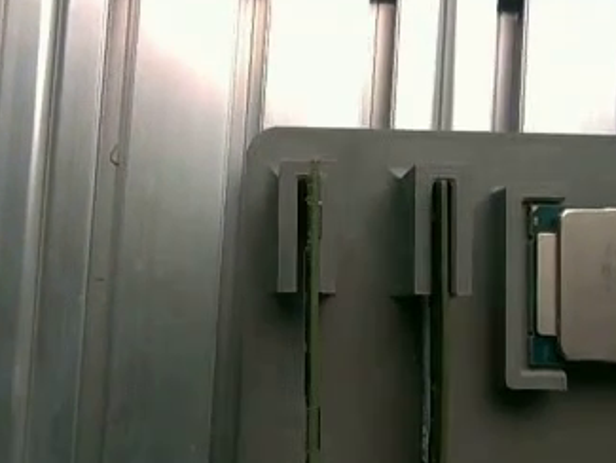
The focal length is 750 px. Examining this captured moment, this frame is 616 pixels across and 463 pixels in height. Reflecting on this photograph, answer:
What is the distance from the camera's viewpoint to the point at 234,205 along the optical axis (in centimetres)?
22.3

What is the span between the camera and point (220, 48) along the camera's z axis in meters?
0.23

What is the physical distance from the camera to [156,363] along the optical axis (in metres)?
0.22

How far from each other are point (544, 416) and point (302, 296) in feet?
0.26

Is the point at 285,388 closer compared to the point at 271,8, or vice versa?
the point at 285,388

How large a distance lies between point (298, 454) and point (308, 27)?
0.418ft

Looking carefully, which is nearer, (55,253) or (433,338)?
(433,338)

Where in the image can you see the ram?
[313, 372]

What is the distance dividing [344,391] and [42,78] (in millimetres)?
130

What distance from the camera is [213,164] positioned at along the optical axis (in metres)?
0.23

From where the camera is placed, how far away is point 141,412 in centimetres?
21.4

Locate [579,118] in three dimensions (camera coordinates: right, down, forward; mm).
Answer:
(83, -34, 234)

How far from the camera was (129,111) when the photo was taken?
0.23 meters

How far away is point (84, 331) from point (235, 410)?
0.05m

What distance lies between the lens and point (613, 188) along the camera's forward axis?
0.22 metres

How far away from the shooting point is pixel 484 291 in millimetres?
216

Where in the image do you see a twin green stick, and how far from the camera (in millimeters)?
(438, 372), 192 millimeters

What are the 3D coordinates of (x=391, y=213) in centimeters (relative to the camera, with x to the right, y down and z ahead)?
(2.4, -0.5, 21.8)
